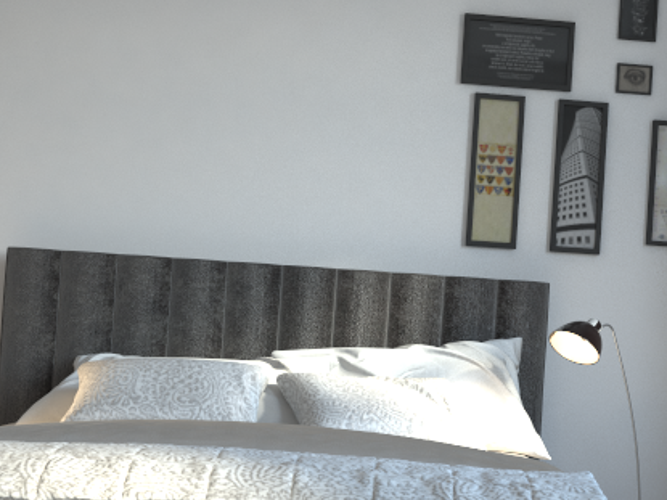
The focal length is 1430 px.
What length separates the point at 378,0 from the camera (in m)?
4.69

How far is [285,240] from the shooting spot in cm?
465

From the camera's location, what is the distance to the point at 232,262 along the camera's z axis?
4481mm

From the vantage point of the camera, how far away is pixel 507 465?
3.22 metres

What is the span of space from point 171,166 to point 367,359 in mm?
921

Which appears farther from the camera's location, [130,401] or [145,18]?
[145,18]

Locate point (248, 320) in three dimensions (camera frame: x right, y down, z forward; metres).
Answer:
(-0.26, 0.22, 4.47)

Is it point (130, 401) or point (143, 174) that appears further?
point (143, 174)

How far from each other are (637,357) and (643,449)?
11.9 inches

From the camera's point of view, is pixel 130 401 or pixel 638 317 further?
pixel 638 317

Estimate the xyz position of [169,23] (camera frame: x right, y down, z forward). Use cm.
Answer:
(-52, -73, 469)

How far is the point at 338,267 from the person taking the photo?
4.64 meters

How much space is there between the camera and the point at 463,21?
4.68m

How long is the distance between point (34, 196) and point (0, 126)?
249mm

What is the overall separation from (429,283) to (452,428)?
73cm

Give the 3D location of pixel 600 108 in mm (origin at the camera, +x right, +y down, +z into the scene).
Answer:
(879, -468, 4653)

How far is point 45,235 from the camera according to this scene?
466cm

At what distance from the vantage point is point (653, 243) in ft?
15.1

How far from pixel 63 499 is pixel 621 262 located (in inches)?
103

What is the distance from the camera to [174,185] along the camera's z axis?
4.66 metres

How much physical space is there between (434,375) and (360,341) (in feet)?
1.08
